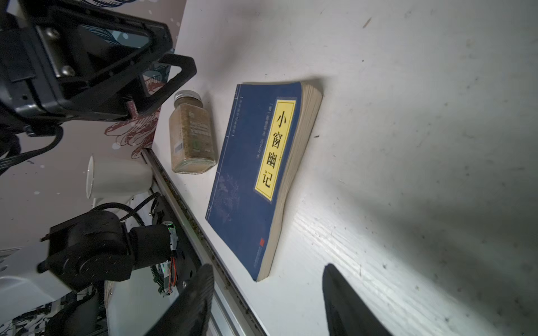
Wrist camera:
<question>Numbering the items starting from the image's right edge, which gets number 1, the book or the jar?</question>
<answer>the book</answer>
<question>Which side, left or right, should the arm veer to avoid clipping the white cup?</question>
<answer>right</answer>
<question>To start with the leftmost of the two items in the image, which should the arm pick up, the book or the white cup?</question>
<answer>the white cup</answer>
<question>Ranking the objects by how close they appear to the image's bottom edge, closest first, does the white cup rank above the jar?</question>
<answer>yes</answer>
